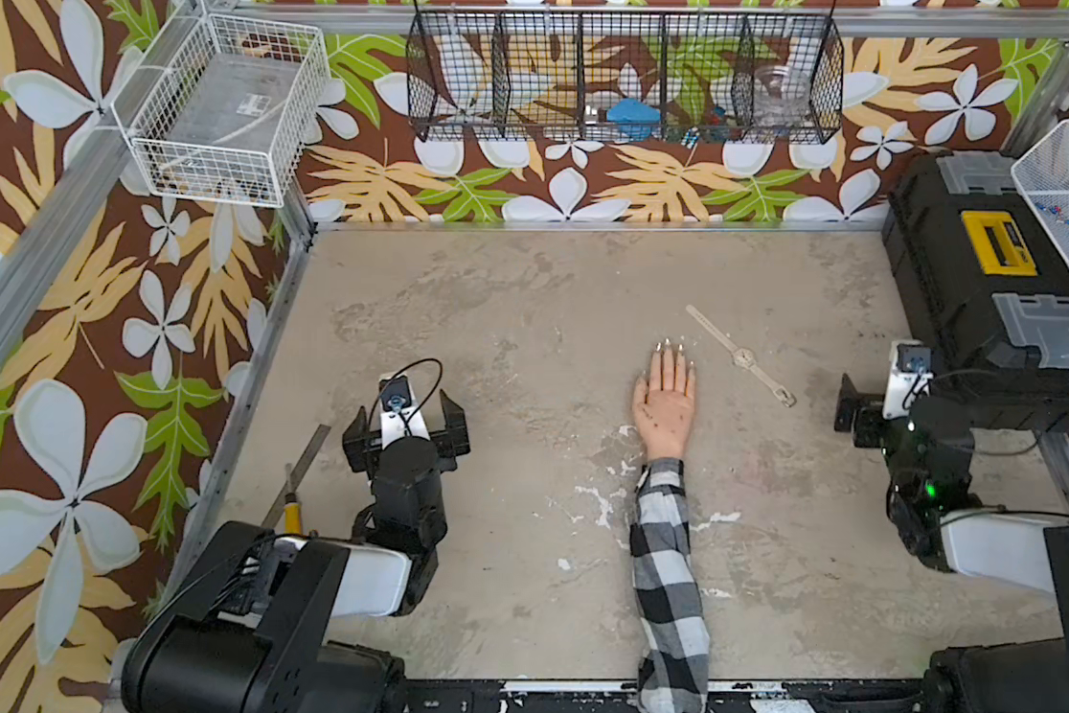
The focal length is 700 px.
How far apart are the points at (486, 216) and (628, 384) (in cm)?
45.4
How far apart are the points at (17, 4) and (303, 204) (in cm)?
57.7
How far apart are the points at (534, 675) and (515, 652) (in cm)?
3.4
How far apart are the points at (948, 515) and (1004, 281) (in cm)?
44.2
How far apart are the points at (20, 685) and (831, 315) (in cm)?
107.5
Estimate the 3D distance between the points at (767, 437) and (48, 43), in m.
0.94
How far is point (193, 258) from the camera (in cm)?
94.7
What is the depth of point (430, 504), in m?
0.72
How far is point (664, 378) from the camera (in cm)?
101.4
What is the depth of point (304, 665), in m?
0.46
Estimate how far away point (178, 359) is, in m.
0.91
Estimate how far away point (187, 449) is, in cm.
93.3
